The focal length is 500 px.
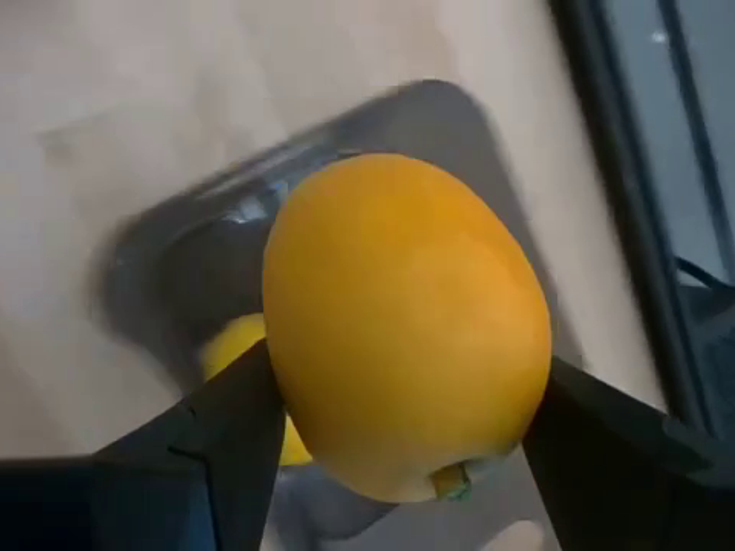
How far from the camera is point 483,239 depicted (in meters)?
0.09

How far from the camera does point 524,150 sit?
0.886ft

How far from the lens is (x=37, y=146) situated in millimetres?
197

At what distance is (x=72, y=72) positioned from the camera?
199 millimetres

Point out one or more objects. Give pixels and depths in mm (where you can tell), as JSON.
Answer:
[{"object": "yellow fruit", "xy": [236, 351]}, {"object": "orange fruit", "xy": [408, 325], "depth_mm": 76}]

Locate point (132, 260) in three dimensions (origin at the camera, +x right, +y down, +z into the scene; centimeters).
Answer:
(-10.1, -0.6, 21.2)

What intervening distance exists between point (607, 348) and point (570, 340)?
39 mm

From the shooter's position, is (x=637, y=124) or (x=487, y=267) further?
(x=637, y=124)

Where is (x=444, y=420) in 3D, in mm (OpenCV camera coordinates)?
(12, 22, 76)

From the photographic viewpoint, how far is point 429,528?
27.1 centimetres

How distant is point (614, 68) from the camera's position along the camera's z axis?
0.868ft

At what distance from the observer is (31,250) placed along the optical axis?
20.0cm

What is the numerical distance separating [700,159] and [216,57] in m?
1.55

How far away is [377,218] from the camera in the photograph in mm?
85

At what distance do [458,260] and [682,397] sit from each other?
301mm

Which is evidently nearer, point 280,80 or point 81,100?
point 81,100

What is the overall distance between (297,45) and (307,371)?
7.54 inches

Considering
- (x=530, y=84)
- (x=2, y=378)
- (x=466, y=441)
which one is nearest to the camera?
(x=466, y=441)
